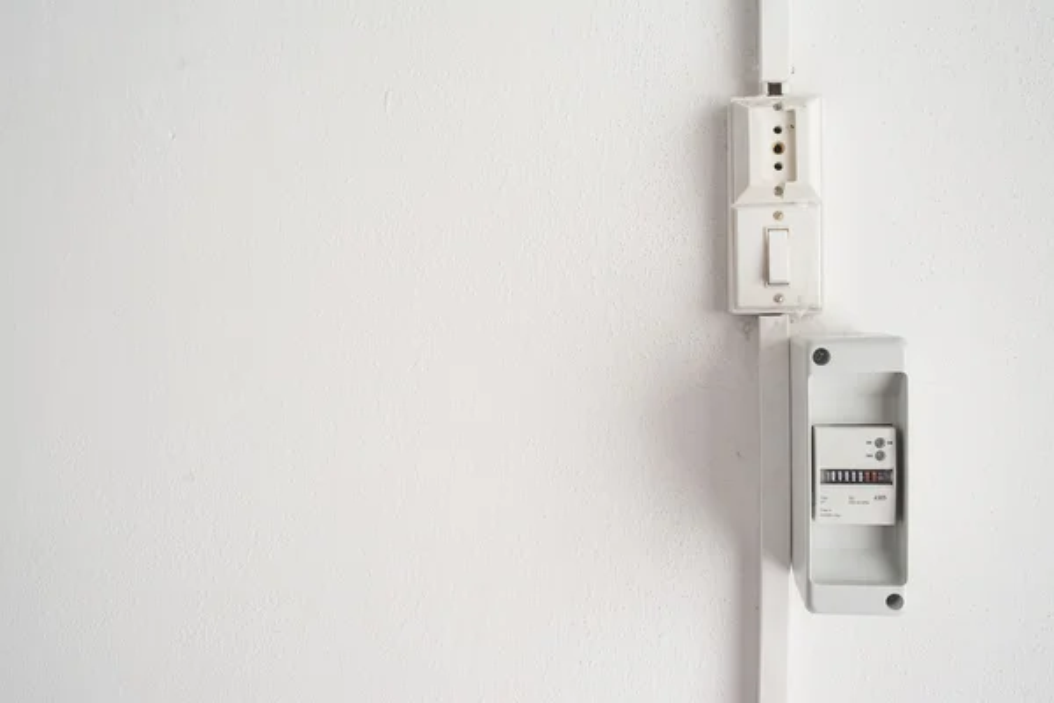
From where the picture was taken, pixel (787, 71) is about 42.4 cm away.
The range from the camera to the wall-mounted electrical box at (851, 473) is 39.3 cm.
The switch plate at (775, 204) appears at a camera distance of 42.2 cm.
